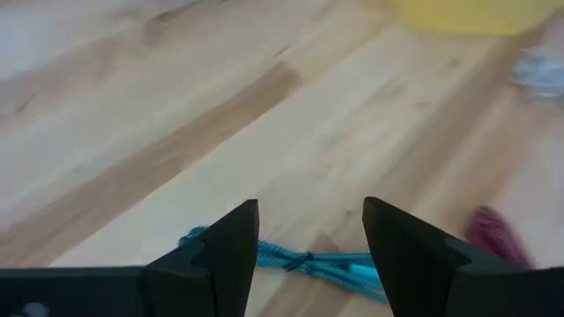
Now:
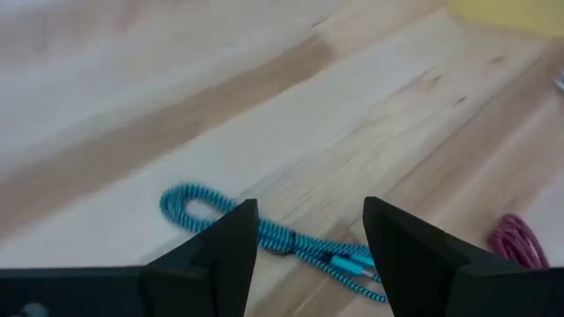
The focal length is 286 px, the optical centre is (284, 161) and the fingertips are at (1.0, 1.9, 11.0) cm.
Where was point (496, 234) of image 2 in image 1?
[473, 226]
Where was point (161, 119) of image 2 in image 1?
[148, 156]
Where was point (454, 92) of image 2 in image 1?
[416, 98]
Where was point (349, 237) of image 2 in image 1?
[332, 248]
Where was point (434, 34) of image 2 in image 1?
[390, 48]
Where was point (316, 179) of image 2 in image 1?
[296, 195]
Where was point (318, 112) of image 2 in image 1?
[291, 133]
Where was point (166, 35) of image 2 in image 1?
[146, 78]
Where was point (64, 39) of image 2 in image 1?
[58, 90]
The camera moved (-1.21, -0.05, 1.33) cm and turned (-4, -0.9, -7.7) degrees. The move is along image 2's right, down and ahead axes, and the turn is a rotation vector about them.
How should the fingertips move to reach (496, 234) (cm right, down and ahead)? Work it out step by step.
Same point in image 1: (473, 226)
Lens distortion: small
Without the rotation = (473, 226) rotated by (4, 0.9, 7.7) degrees = (467, 231)
Parallax in x = 467 - 496 = -29 px
Pixels from centre = 467 - 284 = 183 px
Depth = (focal length * move right - pixels from centre * move ahead) / parallax = (286 * (-1.21) - 183 * 1.33) / (-29) = (-346.06 - 243.39) / (-29) = -589.45 / (-29) = 20.3 cm
Right of the camera ≈ 15.2 cm
Down from the camera ≈ 5.3 cm
From the fingertips = (right, down, depth) - fingertips = (15.2, 5.3, 20.3) - (1.0, 1.9, 11.0) = (14.2, 3.4, 9.3) cm
Between the fingers? no
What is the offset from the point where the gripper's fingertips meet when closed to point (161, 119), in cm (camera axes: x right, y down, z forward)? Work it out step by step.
Same point in image 1: (148, 156)
Lens distortion: small
Without the rotation = (148, 156) rotated by (4, 0.9, 7.7) degrees = (156, 118)
Parallax in x = 156 - 161 = -5 px, too small to triangulate
Estimated depth ≈ 18.4 cm
Right of the camera = (x - centre x) * depth / focal length = (161 - 284) * 18.4 / 286 = -7.9 cm
Down from the camera = (y - centre y) * depth / focal length = (119 - 161) * 18.4 / 286 = -2.7 cm
From the fingertips = (right, down, depth) - fingertips = (-7.9, -2.7, 18.4) - (1.0, 1.9, 11.0) = (-8.9, -4.6, 7.4) cm
Between the fingers? no
